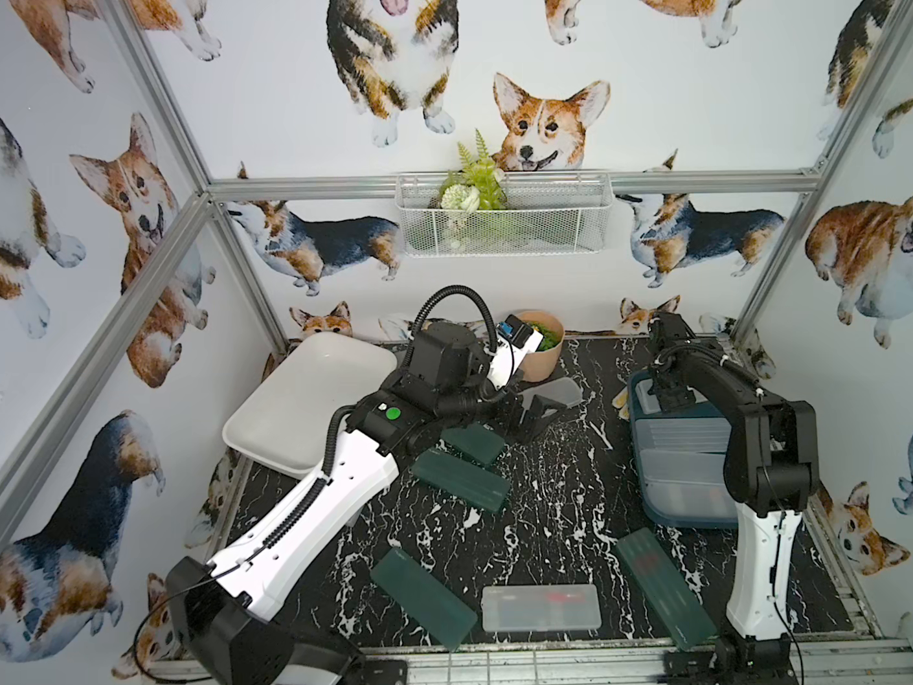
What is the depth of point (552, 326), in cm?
114.2
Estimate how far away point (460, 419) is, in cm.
59.6
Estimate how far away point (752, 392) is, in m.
0.639
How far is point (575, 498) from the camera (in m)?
0.961
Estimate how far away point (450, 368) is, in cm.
53.9
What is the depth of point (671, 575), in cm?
85.0
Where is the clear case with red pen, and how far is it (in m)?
(563, 607), 0.824 m
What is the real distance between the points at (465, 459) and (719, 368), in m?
0.528
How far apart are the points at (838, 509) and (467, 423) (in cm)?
81.7
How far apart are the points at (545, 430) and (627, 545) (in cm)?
37.8
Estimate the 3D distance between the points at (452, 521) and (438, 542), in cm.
4.9
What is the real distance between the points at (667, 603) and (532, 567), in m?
0.235
